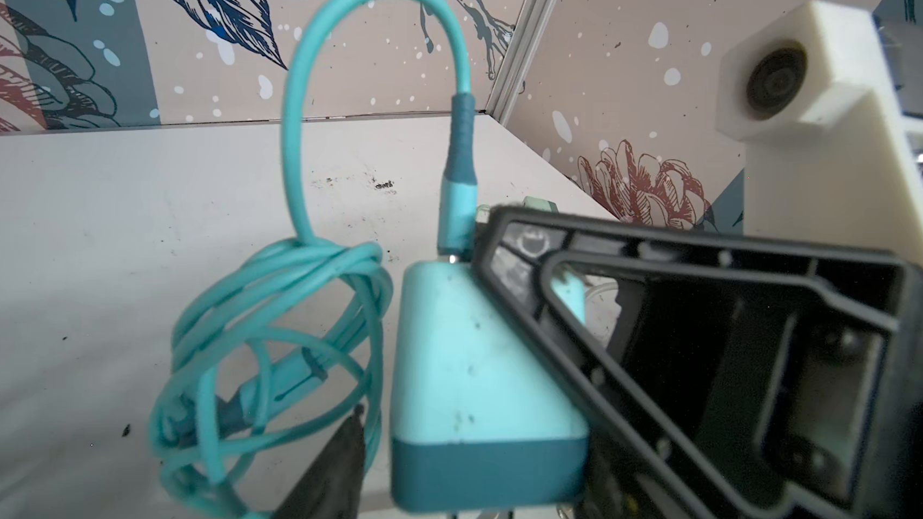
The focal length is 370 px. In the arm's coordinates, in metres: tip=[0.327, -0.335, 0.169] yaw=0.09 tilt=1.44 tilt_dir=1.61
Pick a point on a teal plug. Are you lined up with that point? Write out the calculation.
Teal plug: pixel (479, 381)
Spot straight below the gripper: (462, 427)
Gap right in the picture: about -0.008 m (as if seen from straight overhead; perspective puts the point's pixel right of the landing spot)
Gap up in the picture: about -0.007 m (as if seen from straight overhead; perspective puts the point's pixel above the landing spot)
Picture right, in the arm's axes = (cos(yaw), sin(yaw)) = (cos(0.09), sin(0.09)) = (0.996, 0.090)
Picture up, in the arm's axes = (-sin(yaw), cos(yaw)) = (-0.090, 0.996)
Move = gap right * picture right + gap up * picture up = -0.008 * (0.996, 0.090) + (-0.007) * (-0.090, 0.996) = (-0.007, -0.008) m
Goal = tip + move = (0.327, -0.335) + (-0.007, -0.008) = (0.320, -0.343) m
Distance to move = sqrt((-0.007)^2 + (-0.008)^2) = 0.011 m
Lined up (within 0.02 m)? 0.011 < 0.02, so yes
